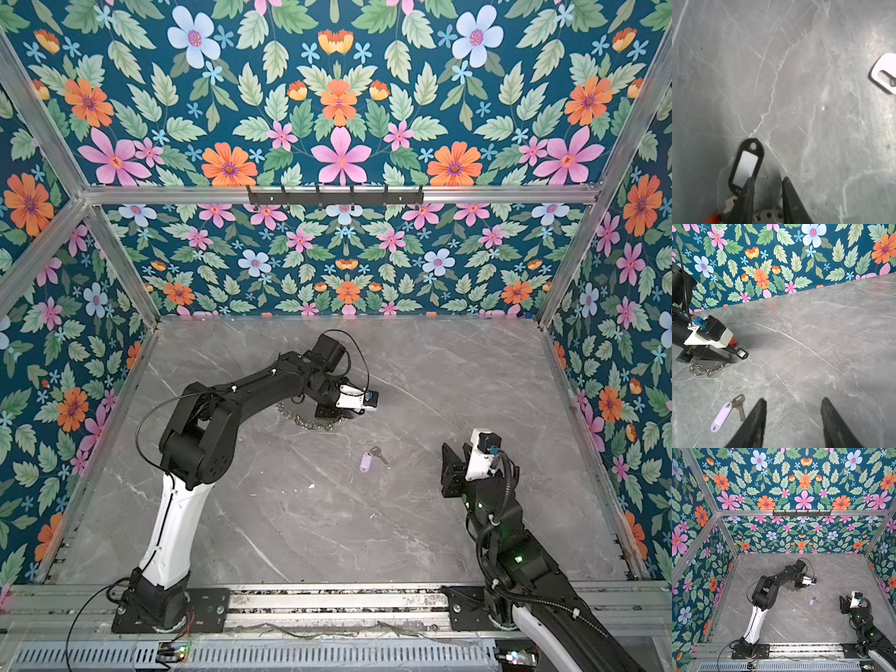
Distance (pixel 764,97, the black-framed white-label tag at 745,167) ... 60 mm.
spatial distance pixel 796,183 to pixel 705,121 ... 96 mm.
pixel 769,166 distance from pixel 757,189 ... 23 mm.
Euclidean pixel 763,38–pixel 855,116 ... 92 mm.
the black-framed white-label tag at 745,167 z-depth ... 105 mm.
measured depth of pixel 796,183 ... 103 mm.
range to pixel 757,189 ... 106 mm.
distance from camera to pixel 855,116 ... 99 mm.
